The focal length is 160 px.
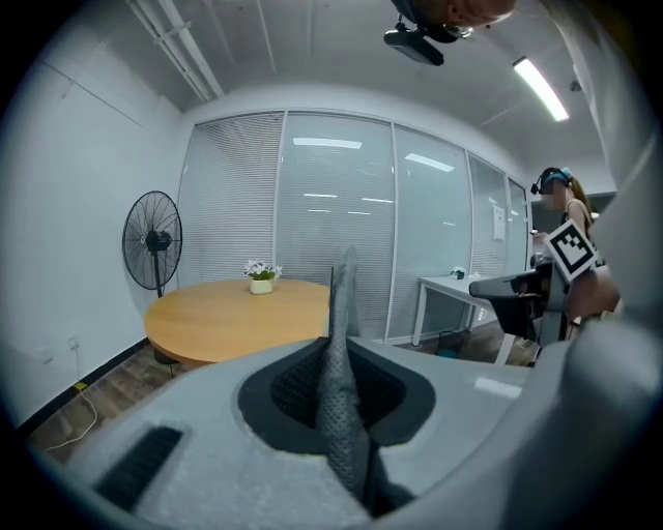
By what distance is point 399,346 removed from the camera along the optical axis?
146.8cm

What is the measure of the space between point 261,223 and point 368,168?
1097mm

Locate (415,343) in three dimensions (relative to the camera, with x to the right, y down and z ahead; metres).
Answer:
(0.930, 0.911, 1.485)

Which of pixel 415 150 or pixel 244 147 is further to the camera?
pixel 415 150

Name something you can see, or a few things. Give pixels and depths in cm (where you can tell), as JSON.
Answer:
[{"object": "round wooden table", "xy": [239, 316], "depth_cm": 53.1}, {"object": "standing fan", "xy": [151, 243]}]

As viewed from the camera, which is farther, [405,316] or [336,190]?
[405,316]

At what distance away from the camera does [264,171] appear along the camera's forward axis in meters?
1.23

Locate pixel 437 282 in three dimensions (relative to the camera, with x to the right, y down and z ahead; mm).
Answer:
(962, 193, 1253)

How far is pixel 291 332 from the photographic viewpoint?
1.516 feet

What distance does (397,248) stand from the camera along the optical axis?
1424 millimetres

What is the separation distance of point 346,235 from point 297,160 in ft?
2.66

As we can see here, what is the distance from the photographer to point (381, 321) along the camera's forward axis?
1484mm

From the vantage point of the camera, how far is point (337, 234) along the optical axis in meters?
1.35

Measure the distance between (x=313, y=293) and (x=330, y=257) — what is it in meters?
0.54

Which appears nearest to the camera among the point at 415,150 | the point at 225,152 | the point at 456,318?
the point at 225,152

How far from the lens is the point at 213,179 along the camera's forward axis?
1181 mm

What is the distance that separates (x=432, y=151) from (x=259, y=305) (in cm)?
219.2

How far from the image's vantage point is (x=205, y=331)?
1.278 feet
